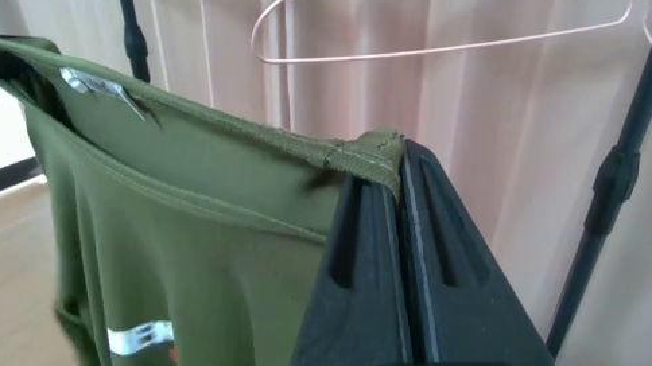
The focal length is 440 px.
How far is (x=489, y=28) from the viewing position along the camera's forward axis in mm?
646

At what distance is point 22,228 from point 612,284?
170.8 centimetres

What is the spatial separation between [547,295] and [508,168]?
0.294 m

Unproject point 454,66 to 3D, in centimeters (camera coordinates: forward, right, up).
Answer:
(70.2, 21.4, 19.2)

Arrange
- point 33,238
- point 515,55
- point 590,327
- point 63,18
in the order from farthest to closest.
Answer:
1. point 33,238
2. point 63,18
3. point 590,327
4. point 515,55

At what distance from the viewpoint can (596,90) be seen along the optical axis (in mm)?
618

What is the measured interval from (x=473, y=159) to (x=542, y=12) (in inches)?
10.72

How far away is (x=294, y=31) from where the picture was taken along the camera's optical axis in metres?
0.811

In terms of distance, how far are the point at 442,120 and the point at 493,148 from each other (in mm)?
102

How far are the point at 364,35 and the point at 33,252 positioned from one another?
127.5 cm

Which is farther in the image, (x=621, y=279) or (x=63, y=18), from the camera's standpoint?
(x=63, y=18)

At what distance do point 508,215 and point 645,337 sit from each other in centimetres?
34.5

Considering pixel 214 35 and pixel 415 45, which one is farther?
pixel 214 35

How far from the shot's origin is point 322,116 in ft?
2.891

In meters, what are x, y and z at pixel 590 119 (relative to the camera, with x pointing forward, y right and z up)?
(0.642, 0.412, 0.099)

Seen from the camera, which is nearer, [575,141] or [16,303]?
[575,141]

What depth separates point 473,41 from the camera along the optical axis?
0.667 meters

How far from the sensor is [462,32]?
66.7cm

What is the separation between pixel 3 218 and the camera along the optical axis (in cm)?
157.0

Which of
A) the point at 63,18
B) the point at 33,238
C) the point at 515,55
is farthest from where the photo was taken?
the point at 33,238

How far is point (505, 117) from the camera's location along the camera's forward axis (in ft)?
2.318

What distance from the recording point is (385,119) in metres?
0.816

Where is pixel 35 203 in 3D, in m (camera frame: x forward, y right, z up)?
(1.631, -1.027, -0.073)
